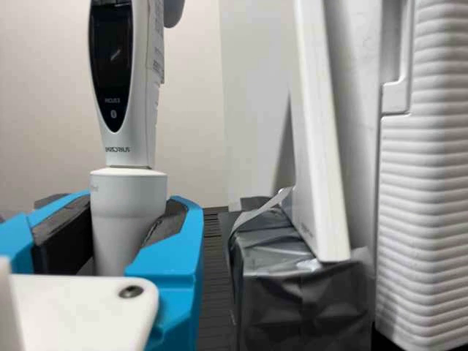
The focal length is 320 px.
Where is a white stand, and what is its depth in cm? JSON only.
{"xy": [127, 195], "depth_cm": 10.7}
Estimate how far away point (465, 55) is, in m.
0.185
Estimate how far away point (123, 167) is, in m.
0.115
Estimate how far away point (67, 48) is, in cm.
85.5
